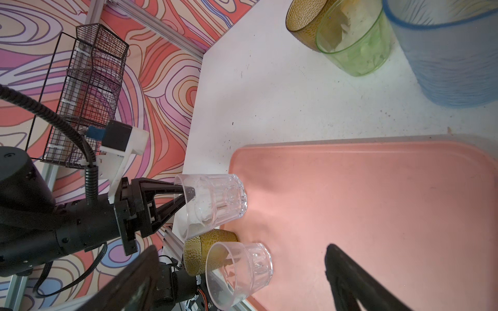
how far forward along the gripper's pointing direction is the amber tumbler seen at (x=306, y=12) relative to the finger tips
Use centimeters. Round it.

30 cm

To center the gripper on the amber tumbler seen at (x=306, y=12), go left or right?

right

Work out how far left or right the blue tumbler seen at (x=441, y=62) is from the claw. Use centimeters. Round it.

right 14 cm

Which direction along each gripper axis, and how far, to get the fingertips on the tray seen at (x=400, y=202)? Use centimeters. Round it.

right 18 cm, down 4 cm, forward 9 cm

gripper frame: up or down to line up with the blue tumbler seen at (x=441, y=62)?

up

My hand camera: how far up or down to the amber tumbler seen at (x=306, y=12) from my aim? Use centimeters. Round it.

up 16 cm

